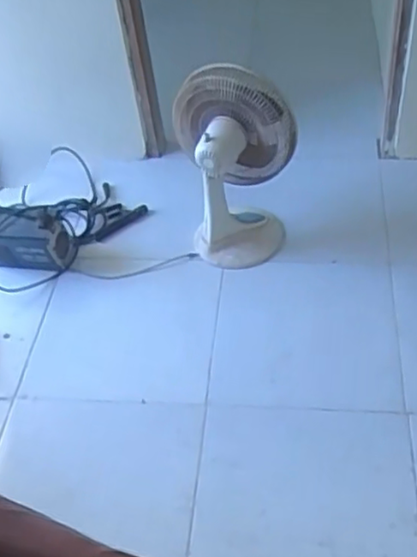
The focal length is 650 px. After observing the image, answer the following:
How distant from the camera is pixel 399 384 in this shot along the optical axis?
1634mm

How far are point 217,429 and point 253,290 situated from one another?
1.470 feet

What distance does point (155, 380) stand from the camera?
173.0cm

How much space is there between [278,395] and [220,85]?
2.624 ft

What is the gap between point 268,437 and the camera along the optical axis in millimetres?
1574

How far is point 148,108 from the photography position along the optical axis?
215.8cm

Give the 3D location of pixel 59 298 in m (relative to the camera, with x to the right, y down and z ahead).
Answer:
(-0.453, 0.060, 2.030)

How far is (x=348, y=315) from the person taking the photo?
178.8 centimetres

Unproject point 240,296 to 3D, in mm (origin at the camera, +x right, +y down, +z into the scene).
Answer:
(93, 50, 1890)

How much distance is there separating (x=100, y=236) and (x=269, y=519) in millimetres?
1039

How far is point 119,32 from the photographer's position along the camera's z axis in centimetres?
199.8

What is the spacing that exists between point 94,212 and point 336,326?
883mm

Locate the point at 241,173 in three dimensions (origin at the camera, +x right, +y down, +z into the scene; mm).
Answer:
(96, -310, 1911)

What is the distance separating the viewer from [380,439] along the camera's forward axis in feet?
5.104

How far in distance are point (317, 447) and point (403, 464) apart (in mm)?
203

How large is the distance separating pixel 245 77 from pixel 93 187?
0.792m

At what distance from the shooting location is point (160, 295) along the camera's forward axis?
6.401 ft

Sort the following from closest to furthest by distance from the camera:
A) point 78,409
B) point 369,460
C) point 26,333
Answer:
point 369,460 → point 78,409 → point 26,333

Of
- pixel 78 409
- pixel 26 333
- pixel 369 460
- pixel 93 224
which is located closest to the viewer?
pixel 369 460

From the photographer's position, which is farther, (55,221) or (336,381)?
(55,221)

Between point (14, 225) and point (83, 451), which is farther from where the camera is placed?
point (14, 225)

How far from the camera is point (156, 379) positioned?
173.8cm
